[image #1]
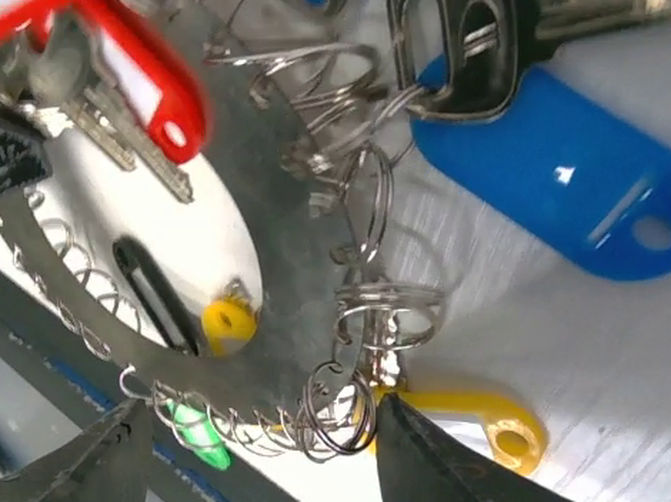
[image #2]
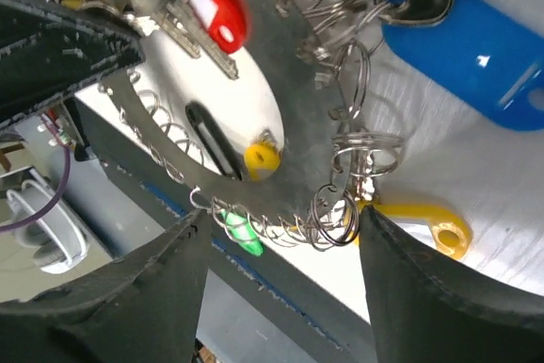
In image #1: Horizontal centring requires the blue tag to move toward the left.
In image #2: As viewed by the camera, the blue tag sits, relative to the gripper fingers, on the right.
